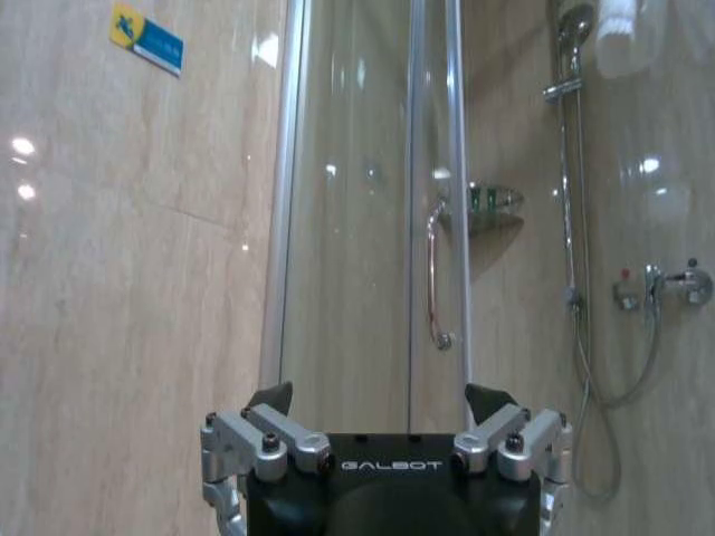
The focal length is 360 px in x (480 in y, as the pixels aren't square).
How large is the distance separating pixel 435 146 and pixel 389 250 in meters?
0.140

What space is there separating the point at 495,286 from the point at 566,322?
0.840 feet

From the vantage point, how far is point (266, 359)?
2.458 ft

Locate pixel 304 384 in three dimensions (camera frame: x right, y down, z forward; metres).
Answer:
(-0.110, 0.156, 0.675)

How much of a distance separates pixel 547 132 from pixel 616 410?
70.9cm

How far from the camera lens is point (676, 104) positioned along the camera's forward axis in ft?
3.356

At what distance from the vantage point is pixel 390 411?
528 mm

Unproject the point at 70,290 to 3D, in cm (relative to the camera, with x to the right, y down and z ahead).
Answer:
(-46.3, 2.2, 56.9)

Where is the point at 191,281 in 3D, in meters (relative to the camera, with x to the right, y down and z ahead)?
(-0.330, 0.013, 0.695)

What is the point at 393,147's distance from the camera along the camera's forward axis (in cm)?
61.9

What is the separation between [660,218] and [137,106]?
1.289 metres

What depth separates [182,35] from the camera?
2.415ft

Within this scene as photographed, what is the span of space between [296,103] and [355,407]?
0.575 metres

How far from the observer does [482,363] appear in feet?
4.217

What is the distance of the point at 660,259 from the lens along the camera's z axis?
98.8 centimetres

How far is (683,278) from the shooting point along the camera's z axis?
941mm

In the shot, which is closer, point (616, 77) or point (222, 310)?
point (222, 310)

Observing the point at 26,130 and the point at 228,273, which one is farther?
the point at 228,273

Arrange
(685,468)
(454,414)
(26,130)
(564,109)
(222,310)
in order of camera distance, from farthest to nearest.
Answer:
(564,109), (685,468), (222,310), (26,130), (454,414)

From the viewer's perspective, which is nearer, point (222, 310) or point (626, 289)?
point (222, 310)

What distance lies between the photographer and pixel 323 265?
27.55 inches

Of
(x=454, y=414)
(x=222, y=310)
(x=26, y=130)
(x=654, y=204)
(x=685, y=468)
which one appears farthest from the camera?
(x=654, y=204)

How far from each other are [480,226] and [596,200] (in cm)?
36.1
